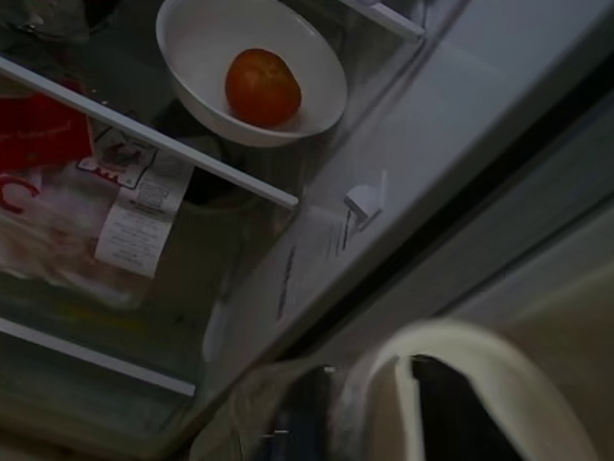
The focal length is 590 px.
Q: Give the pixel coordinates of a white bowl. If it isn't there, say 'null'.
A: (200,49)
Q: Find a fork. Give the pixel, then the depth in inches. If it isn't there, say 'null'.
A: null
